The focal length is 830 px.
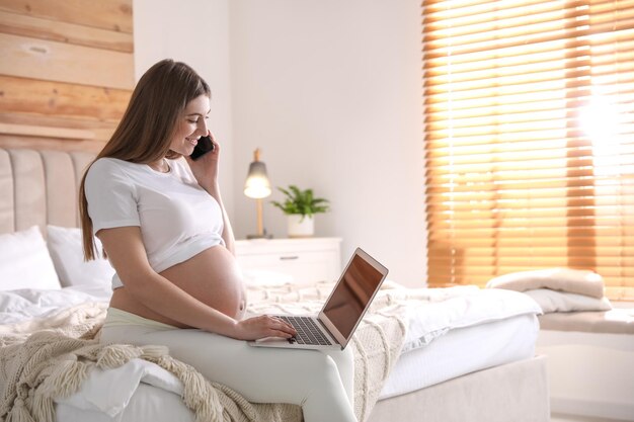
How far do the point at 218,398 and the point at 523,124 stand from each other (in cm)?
318

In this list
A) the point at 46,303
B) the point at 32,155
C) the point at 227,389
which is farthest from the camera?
the point at 32,155

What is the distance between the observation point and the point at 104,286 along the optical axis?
345 centimetres

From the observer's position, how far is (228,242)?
84.4 inches

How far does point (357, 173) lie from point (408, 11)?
3.28ft

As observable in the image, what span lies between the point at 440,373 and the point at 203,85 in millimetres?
1080

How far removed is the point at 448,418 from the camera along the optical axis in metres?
2.41

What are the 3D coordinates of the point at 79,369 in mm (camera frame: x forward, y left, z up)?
(1610, 461, -309)

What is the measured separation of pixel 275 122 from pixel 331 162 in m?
0.49

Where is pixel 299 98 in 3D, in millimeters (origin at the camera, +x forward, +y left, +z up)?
(5258, 112, 713)

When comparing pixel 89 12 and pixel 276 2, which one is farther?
pixel 276 2

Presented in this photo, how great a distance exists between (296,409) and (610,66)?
10.0 feet

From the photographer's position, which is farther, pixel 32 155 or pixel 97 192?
pixel 32 155

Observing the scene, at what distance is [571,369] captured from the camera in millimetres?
3479

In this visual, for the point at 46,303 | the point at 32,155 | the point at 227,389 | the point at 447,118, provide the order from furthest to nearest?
the point at 447,118 > the point at 32,155 > the point at 46,303 > the point at 227,389

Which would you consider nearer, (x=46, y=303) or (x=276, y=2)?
(x=46, y=303)

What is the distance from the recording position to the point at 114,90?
4.50 metres

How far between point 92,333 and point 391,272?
119 inches

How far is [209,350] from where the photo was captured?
1.72m

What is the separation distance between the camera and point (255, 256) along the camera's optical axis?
15.4ft

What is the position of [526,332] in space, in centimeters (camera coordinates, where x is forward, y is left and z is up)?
(283, -71, -41)

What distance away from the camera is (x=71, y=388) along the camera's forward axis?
1578 mm

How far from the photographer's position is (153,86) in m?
1.94
